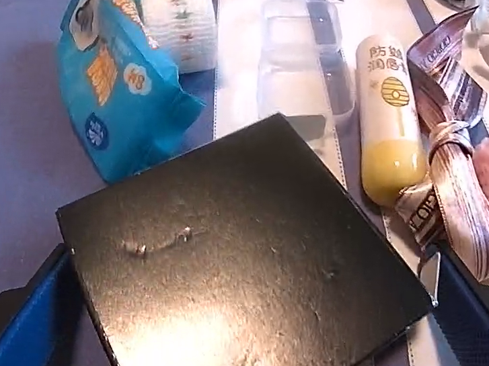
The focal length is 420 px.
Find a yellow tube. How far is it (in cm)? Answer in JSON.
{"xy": [388, 120], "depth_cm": 12.4}
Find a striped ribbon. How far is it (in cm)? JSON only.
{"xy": [448, 127], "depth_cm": 12.1}
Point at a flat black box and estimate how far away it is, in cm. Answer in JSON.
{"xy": [233, 289], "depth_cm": 8.9}
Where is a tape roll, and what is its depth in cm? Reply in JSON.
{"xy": [182, 27], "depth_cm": 13.7}
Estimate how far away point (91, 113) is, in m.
0.125
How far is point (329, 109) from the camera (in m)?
0.148
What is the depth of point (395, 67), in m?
0.138
